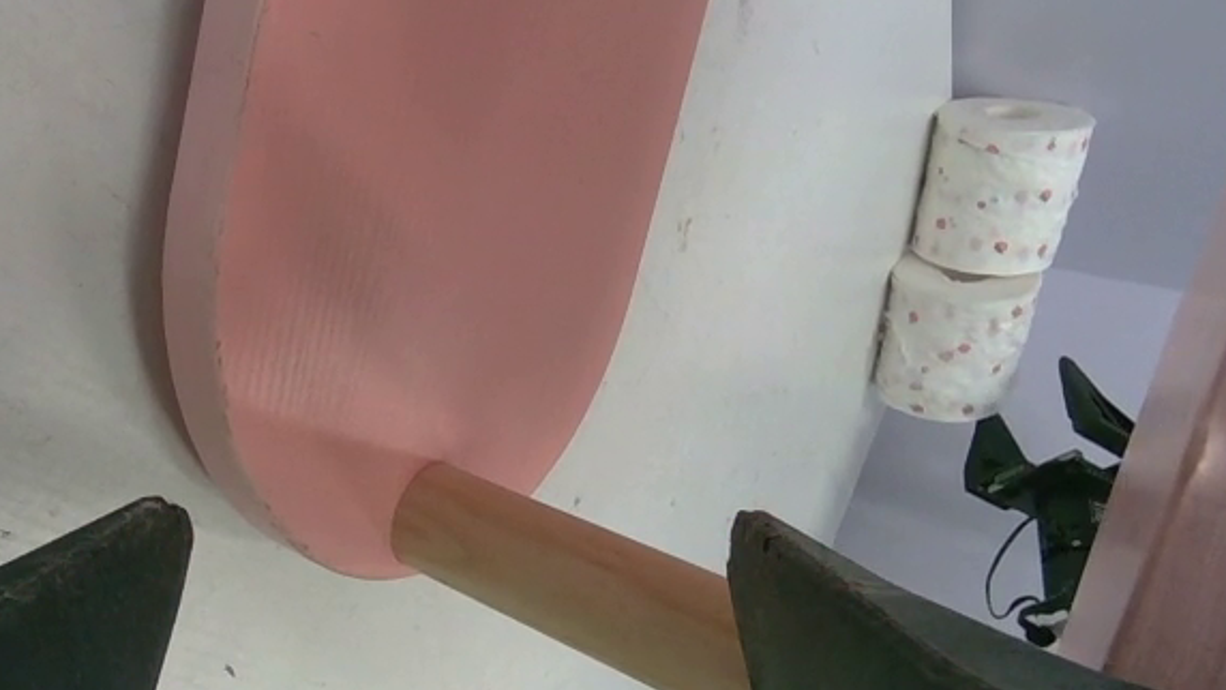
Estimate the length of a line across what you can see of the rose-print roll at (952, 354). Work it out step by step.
Physical size ≈ 13.2 cm
Endpoints: (942, 419), (966, 277)
Size in pixels = √((966 - 942)² + (419 - 277)²) = 144 px
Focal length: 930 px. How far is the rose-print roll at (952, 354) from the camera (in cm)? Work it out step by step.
Distance from the camera = focal length × physical size / size in pixels = 930 × 13.2 / 144 = 85.2 cm
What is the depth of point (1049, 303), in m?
0.93
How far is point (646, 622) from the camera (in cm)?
20.4
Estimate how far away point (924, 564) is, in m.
0.89
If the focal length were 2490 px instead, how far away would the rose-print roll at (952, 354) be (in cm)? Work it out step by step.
Distance from the camera = focal length × physical size / size in pixels = 2490 × 13.2 / 144 = 228.2 cm
